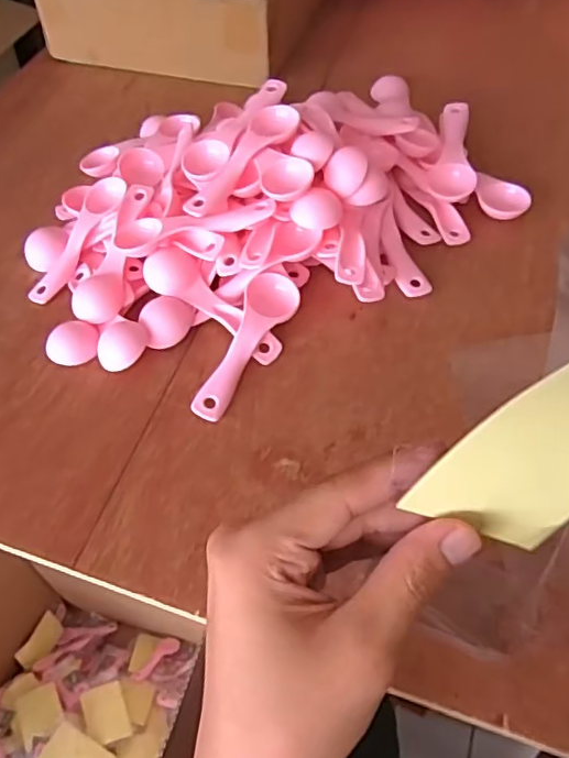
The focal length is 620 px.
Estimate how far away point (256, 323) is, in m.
0.395
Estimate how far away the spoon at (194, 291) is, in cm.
42.4
